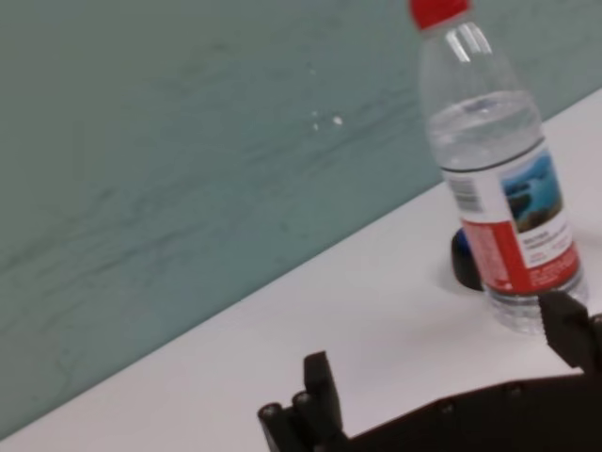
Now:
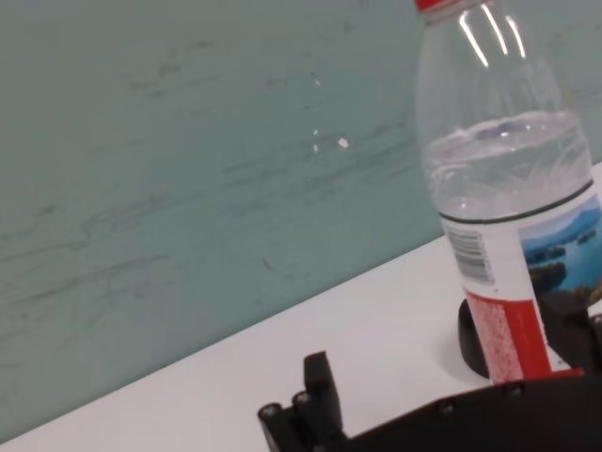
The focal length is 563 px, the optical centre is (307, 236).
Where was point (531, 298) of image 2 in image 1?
[511, 219]
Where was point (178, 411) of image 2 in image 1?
[234, 350]
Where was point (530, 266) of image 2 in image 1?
[509, 197]
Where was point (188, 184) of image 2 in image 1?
[215, 166]
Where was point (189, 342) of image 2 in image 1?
[227, 299]
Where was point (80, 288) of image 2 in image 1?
[135, 262]
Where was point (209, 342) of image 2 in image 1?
[243, 297]
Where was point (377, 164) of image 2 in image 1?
[367, 135]
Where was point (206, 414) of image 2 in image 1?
[259, 348]
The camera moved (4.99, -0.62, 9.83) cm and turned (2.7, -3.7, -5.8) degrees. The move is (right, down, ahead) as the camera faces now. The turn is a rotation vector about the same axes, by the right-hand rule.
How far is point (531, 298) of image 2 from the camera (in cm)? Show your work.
In image 1: (511, 219)
Lens distortion: small
Corrected for the turn = (511, 219) rotated by (-2.7, 3.7, 5.8) degrees = (553, 269)
Parallax in y = 269 − 298 = -29 px
Pixels from centre = 269 − 236 = 33 px
Depth = (focal length × move down − pixels from centre × move ahead) ÷ parallax = (563 × (-0.62) − 33 × 9.83) ÷ (-29) = (-349.06 − 324.39) ÷ (-29) = -673.45 ÷ (-29) = 23.2 cm
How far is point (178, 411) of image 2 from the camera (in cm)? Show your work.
In image 1: (234, 350)
Lens distortion: small
Corrected for the turn = (234, 350) rotated by (-2.7, 3.7, 5.8) degrees = (258, 371)
Parallax in x = 258 − 178 = 80 px
Pixels from centre = 258 − 307 = -49 px
Depth = (focal length × move right − pixels from centre × move ahead) ÷ parallax = (563 × 4.99 − (-49) × 9.83) ÷ 80 = (2809.37 − (-481.67)) ÷ 80 = 3291.04 ÷ 80 = 41.1 cm
